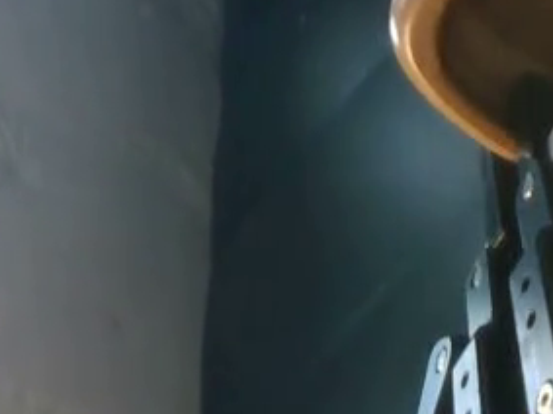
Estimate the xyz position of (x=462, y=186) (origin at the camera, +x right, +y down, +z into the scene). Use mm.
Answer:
(352, -41, 2244)

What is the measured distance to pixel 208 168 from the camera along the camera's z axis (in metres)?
3.467

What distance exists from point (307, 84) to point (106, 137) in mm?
550

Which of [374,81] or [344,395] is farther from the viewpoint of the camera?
[374,81]

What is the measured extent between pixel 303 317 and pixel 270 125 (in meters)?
0.930

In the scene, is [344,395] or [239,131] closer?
[344,395]

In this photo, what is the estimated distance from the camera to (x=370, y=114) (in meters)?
2.795

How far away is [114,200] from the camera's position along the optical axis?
303.7 centimetres

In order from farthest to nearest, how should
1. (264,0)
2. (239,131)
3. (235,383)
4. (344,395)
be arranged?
(264,0)
(239,131)
(235,383)
(344,395)

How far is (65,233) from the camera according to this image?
2803 millimetres

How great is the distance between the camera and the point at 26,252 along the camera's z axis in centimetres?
266.0

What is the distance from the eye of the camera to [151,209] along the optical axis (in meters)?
3.106

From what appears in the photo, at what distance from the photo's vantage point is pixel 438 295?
2.103 metres

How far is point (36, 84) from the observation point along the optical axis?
3188mm

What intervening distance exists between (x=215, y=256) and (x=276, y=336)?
58.8 centimetres

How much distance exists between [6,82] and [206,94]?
82.2 centimetres

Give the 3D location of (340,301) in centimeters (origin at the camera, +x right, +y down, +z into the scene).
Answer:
(13.0, 19.2, 240.6)

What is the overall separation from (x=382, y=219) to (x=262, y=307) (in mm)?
411

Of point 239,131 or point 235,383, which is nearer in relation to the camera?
point 235,383

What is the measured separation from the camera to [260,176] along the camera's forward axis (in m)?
3.173

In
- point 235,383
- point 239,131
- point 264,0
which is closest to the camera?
point 235,383

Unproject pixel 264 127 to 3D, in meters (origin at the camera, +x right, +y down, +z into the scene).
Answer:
(-0.031, -0.219, 3.352)

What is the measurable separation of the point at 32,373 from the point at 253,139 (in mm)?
1193
